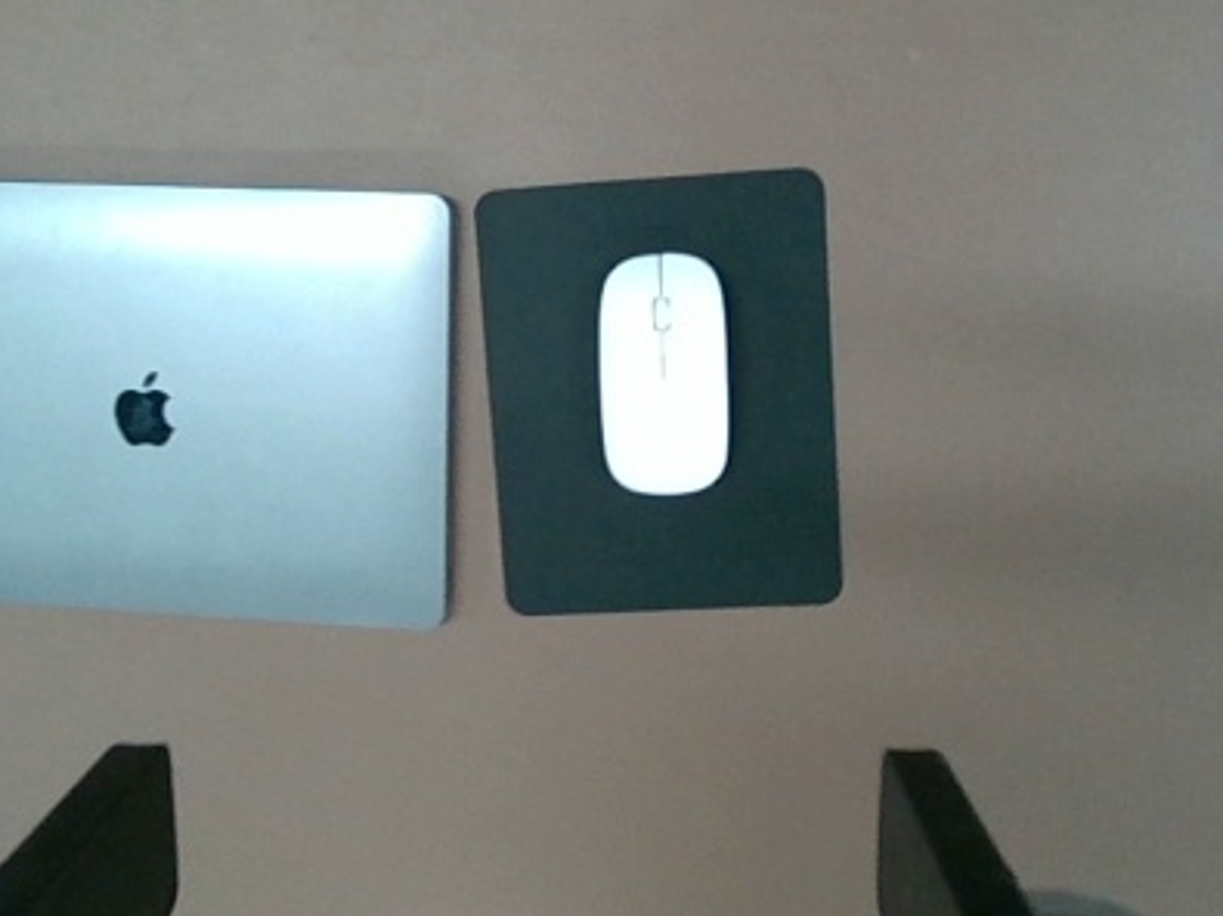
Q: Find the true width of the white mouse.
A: 5.8cm.
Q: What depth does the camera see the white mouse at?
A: 55.7cm.
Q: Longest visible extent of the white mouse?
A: 11.2cm.
